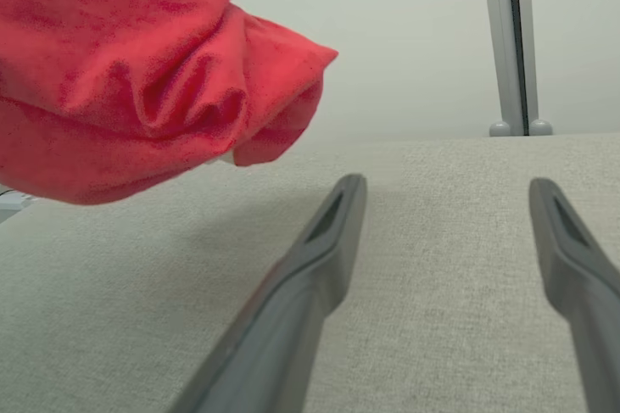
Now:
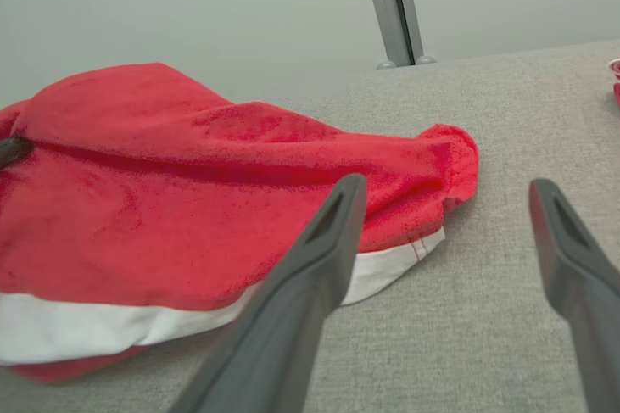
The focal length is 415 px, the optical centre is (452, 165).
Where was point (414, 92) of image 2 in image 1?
[551, 168]
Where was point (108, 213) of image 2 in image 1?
hidden
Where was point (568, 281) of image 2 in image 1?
on the gripper
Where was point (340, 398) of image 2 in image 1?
out of view
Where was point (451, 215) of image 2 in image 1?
hidden
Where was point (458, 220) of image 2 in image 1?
out of view
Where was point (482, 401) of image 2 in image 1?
out of view
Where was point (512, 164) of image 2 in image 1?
out of view
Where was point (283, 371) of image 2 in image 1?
on the gripper
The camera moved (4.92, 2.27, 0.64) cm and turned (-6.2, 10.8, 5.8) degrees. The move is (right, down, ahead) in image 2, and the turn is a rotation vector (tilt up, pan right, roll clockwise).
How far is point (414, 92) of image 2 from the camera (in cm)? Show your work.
Match in image 1: (551, 168)
Lens distortion: small
With the camera's turn undone = (551, 168) rotated by (6.2, -10.8, -5.8) degrees = (469, 117)
Disparity in x = 469 - 414 = 55 px
Pixels from centre = 469 - 452 = 17 px
Depth = (focal length * move right - pixels from centre * move ahead) / disparity = (415 * 4.92 - 17 * 0.64) / 55 = (2041.8 - 10.88) / 55 = 2030.92 / 55 = 36.9 cm
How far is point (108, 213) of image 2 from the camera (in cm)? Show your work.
Match in image 1: hidden, so can't triangulate
Depth by eye ~ 20.7 cm
